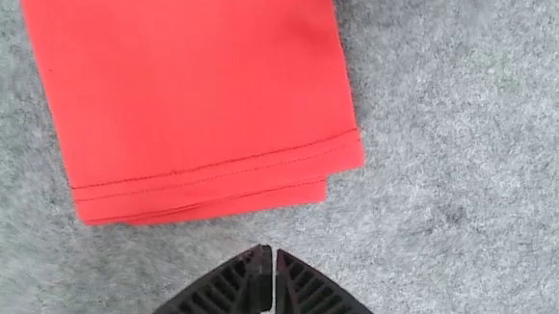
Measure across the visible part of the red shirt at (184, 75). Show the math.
Real size ≈ 14.8 cm
Edge pixels: (47, 97), (343, 51)
Apparent size = sqrt((343 - 47)^2 + (97 - 51)^2) = 300 px
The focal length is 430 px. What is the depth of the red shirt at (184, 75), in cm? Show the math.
Depth = focal length * real size / apparent size = 430 * 14.8 / 300 = 21.2 cm
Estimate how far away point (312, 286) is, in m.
0.117
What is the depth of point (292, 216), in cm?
26.6
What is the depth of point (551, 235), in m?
0.296
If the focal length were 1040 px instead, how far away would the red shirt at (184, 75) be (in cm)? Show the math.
Depth = focal length * real size / apparent size = 1040 * 14.8 / 300 = 51.3 cm
